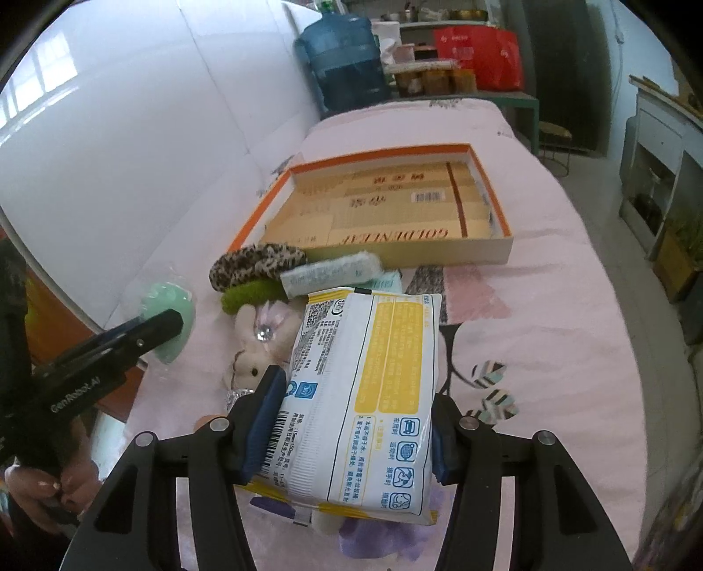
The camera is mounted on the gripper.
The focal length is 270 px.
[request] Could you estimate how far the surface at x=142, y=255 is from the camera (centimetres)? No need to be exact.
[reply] 29
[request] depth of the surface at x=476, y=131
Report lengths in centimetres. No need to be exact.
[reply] 42
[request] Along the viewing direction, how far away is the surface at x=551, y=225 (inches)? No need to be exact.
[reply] 9
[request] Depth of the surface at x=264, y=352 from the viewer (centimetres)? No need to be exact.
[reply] 20
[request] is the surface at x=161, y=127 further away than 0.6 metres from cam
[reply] Nope
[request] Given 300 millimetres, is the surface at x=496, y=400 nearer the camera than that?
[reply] Yep
